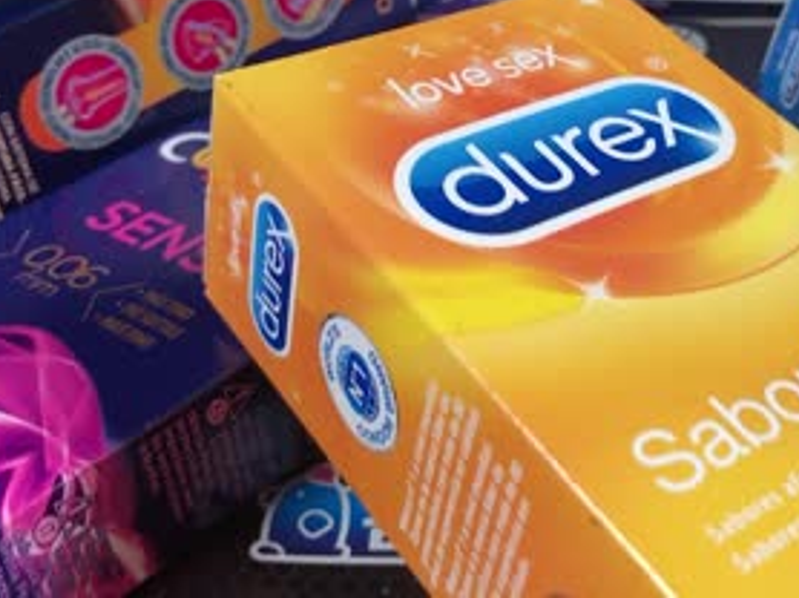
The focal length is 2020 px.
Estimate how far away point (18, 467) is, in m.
0.28
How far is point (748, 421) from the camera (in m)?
0.23
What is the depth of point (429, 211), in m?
0.26
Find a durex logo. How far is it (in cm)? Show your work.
Pixel: (561, 162)
Edge pixels: (400, 202), (725, 119)
Apparent span = √((725 − 400)² + (202 − 119)²) = 335 px
Actual span ≈ 4.4 cm
Distance from the camera = focal length × actual span ÷ apparent span = 2020 × 4.4 ÷ 335 = 26.5 cm
